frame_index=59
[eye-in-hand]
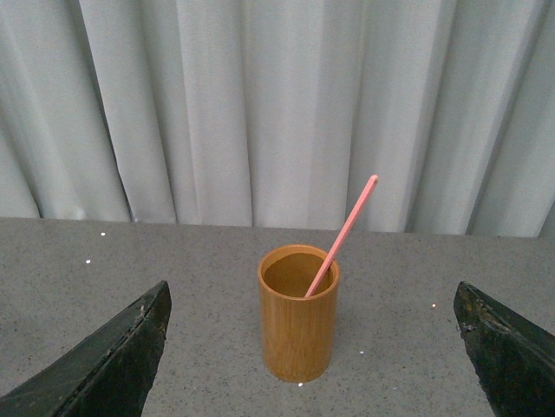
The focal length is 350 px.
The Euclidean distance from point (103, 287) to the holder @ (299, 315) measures 33.0 centimetres.
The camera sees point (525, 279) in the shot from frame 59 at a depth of 51.9 centimetres.
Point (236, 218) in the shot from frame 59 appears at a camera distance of 63.3 centimetres.
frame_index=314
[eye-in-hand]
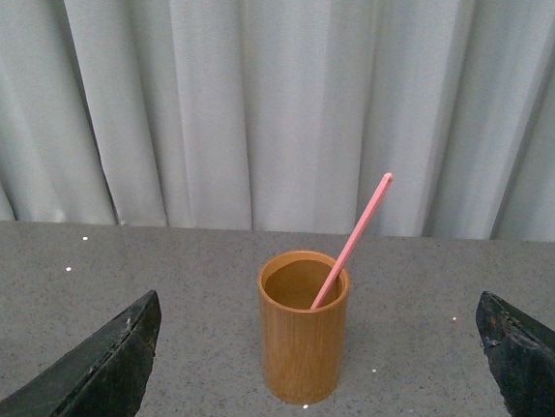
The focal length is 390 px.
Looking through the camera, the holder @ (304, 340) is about 32.6 centimetres away.
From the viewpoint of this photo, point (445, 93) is 51.5 centimetres away.
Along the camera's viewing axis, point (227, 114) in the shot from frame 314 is 53.4 centimetres out.
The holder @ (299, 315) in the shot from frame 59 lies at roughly 32.2 centimetres from the camera.
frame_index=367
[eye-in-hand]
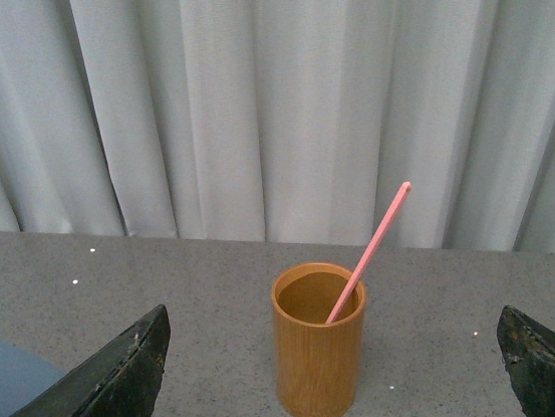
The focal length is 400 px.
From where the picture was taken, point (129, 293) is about 53.8 centimetres away.
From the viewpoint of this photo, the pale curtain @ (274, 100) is 55.2 centimetres away.
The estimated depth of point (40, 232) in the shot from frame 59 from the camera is 61.7 centimetres.
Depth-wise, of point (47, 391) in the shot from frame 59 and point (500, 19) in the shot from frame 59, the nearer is point (47, 391) in the shot from frame 59.
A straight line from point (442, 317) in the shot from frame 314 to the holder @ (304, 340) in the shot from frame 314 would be 23.5 centimetres long.
